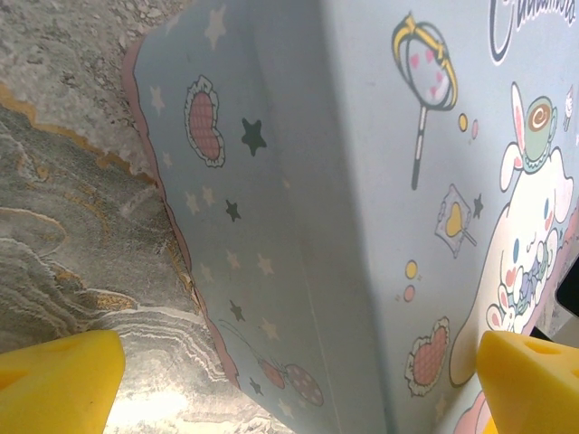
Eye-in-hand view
Out of pixel column 446, row 283 and pixel column 94, row 186, the one further from the camera is pixel column 94, row 186.
Out of pixel column 420, row 391 and pixel column 62, row 292, the one further from the camera is pixel column 62, row 292.
Out of pixel column 102, row 155 and pixel column 273, row 271, the one further from the camera is pixel column 102, row 155.
Pixel column 16, row 60 appears at a camera distance of 3in.
A straight line from pixel column 420, row 391 to pixel column 446, row 283 would be 1in long.
Pixel column 273, row 271 lies at a distance from pixel column 62, row 292 of about 2in.
